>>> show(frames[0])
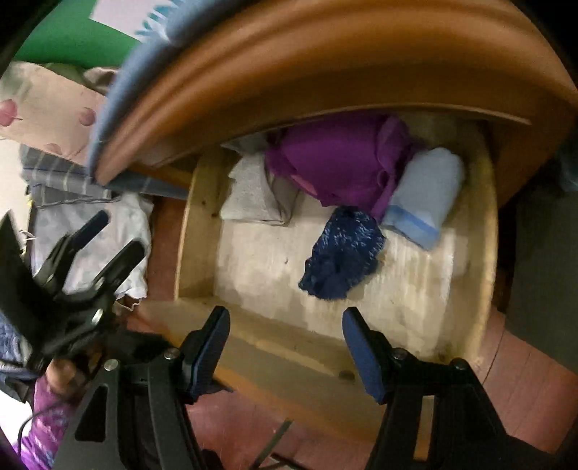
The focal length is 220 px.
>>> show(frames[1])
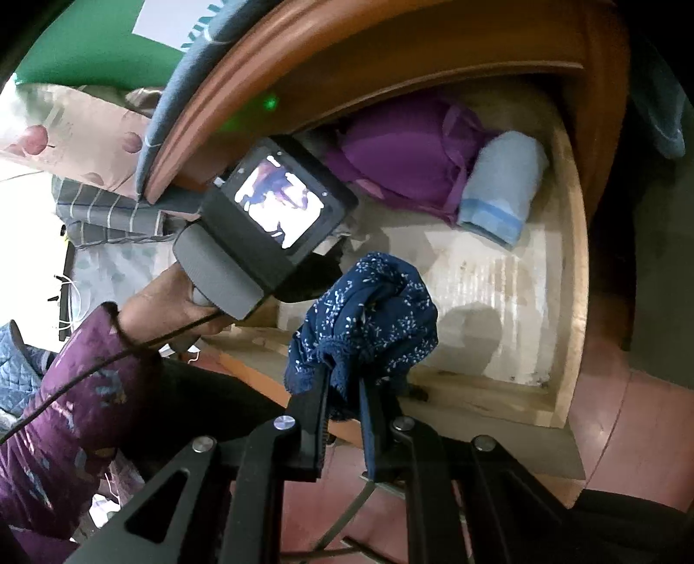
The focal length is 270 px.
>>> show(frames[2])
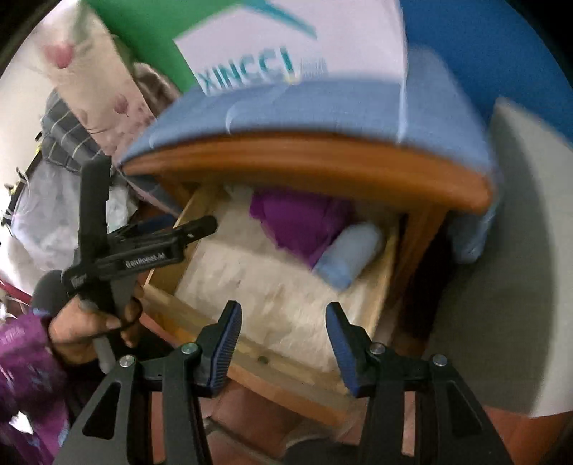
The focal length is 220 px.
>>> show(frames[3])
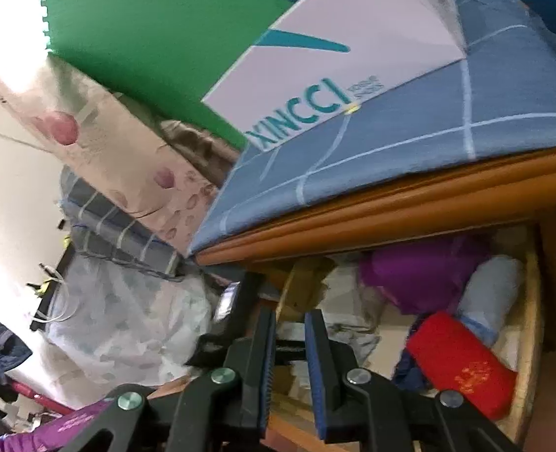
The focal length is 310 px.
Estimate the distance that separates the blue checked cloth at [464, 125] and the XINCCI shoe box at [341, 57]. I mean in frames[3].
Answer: 14.3 cm
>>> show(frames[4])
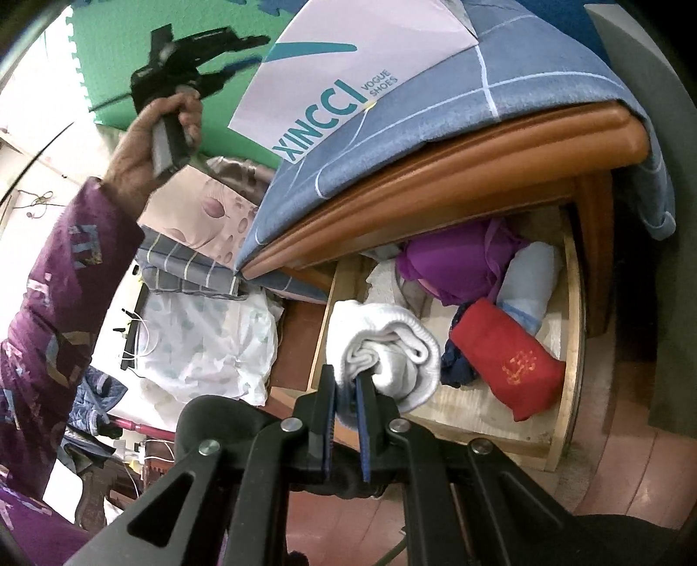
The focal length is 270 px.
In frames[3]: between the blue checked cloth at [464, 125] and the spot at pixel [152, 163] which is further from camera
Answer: the spot at pixel [152, 163]
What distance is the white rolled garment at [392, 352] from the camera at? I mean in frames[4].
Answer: 11.8 cm
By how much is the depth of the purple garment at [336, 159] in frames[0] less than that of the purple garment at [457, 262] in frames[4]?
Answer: 8.8 cm
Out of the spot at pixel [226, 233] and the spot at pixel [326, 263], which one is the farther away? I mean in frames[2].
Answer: the spot at pixel [226, 233]
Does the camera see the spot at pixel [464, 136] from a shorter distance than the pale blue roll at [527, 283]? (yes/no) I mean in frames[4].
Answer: yes
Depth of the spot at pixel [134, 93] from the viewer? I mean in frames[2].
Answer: 47.2 cm
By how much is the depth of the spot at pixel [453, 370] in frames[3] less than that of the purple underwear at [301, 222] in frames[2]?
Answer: 9.9 cm
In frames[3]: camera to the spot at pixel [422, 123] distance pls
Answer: 17.3 cm
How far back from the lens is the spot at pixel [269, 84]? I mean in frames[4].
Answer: 19.9 cm
